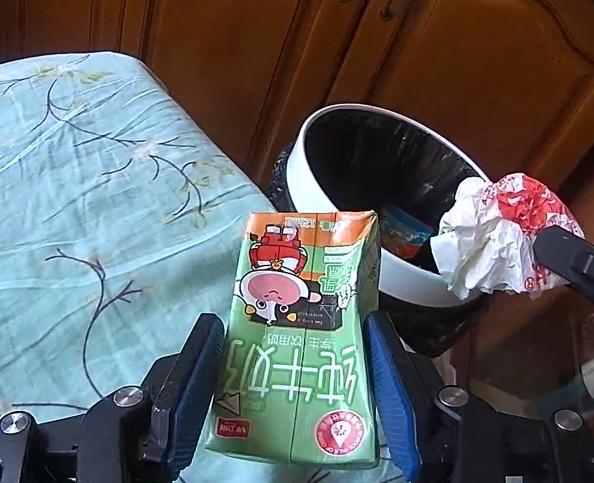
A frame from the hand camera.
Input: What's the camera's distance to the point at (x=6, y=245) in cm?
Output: about 18.5 centimetres
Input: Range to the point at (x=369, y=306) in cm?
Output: about 12.5 centimetres
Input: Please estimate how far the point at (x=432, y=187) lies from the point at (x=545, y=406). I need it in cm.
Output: about 71.4 centimetres
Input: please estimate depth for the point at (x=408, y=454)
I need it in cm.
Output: about 6.6 centimetres
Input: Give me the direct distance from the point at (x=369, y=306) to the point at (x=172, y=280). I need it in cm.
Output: about 12.4 centimetres
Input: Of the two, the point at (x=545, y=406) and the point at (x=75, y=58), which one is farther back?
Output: the point at (x=545, y=406)
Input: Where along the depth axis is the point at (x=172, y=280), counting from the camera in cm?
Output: about 21.0 centimetres
